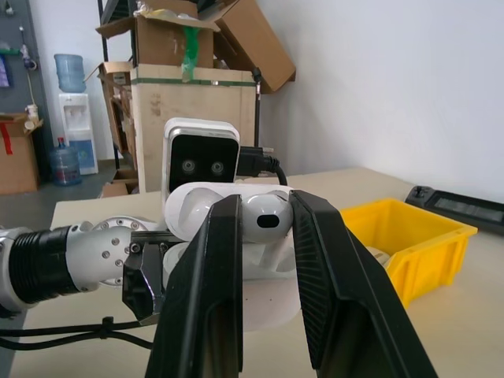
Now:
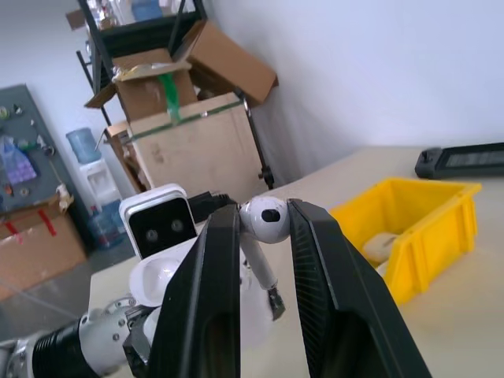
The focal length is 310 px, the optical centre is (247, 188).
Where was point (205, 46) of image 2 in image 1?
[238, 16]
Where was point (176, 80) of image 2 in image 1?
[200, 38]
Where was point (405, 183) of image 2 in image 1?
[404, 208]
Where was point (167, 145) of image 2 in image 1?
[168, 100]
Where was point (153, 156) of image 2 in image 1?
[150, 106]
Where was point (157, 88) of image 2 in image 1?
[177, 40]
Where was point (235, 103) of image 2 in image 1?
[248, 83]
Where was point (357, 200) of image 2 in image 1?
[359, 208]
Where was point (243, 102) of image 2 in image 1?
[257, 85]
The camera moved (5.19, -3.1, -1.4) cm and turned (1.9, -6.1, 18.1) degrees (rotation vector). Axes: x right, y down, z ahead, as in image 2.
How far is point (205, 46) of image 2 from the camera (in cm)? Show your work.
Same point in image 1: (238, 16)
Lens distortion: small
Without the rotation = (238, 16) rotated by (-1.9, 6.1, -18.1) degrees = (220, 36)
Disparity in x = 220 − 205 = 15 px
Pixels from centre = 220 − 247 = -27 px
Depth = (focal length × move right − pixels from centre × move ahead) ÷ disparity = (310 × 5.19 − (-27) × (-1.4)) ÷ 15 = (1608.9 − 37.8) ÷ 15 = 1571.1 ÷ 15 = 104.7 cm
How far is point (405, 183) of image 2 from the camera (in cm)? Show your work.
Same point in image 1: (404, 208)
Lens distortion: small
Without the rotation = (404, 208) rotated by (-1.9, 6.1, -18.1) degrees = (447, 161)
Disparity in x = 447 − 405 = 42 px
Pixels from centre = 447 − 247 = 200 px
Depth = (focal length × move right − pixels from centre × move ahead) ÷ disparity = (310 × 5.19 − 200 × (-1.4)) ÷ 42 = (1608.9 − (-280)) ÷ 42 = 1888.9 ÷ 42 = 45.0 cm
